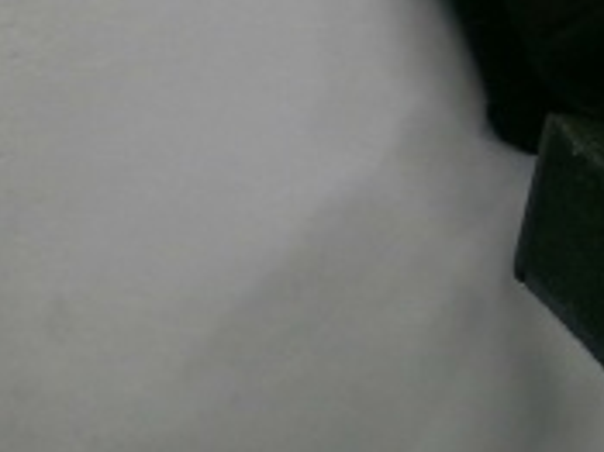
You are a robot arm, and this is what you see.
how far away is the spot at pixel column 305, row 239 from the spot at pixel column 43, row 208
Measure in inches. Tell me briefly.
Somewhere around 1.5 in.
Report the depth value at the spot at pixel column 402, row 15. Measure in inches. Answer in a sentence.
I'd estimate 5.1 in.
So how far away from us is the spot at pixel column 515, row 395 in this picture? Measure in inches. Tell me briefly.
Maybe 4.4 in.
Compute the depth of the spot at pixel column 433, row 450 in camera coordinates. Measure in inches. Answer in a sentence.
I'd estimate 4.2 in.
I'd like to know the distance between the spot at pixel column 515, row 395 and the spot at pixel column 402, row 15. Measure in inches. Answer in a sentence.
That's roughly 2.4 in.
